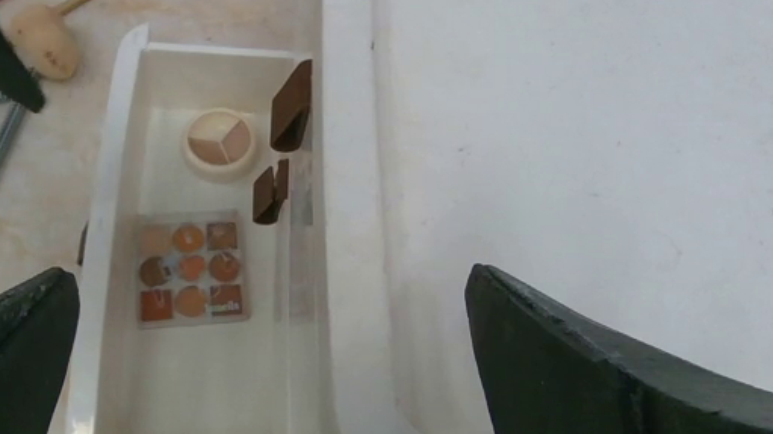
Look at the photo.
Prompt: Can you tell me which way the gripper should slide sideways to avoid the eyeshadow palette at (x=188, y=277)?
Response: right

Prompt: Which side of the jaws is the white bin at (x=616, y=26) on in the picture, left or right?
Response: right

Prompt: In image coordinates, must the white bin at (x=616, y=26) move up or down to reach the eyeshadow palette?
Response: down

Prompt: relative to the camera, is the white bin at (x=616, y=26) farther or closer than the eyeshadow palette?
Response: closer

